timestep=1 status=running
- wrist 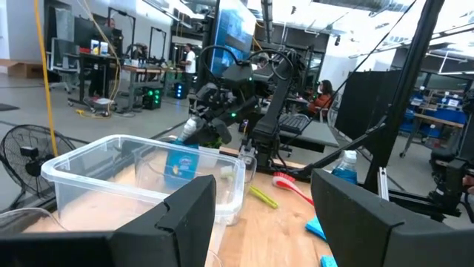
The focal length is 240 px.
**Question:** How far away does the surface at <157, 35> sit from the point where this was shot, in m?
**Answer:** About 5.09 m from the camera.

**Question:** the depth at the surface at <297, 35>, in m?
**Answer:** Approximately 4.99 m.

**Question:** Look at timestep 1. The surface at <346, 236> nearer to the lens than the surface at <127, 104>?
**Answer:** yes

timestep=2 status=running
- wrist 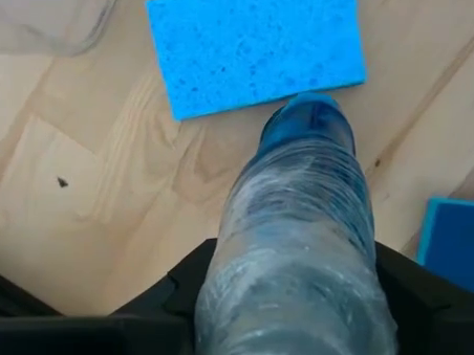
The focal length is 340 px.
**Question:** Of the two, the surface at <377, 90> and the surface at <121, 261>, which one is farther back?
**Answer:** The more distant is the surface at <121, 261>.

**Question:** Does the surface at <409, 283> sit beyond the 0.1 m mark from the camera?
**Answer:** no

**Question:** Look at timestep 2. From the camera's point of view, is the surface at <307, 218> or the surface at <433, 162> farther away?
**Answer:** That would be the surface at <433, 162>.

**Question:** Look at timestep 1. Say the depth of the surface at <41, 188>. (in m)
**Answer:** Close to 1.63 m.

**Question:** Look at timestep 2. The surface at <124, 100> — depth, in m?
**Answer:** The surface at <124, 100> sits about 0.21 m away.

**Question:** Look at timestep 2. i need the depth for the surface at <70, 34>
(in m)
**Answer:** About 0.20 m from the camera.

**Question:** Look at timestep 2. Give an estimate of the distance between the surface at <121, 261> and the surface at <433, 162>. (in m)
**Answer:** 0.21 m

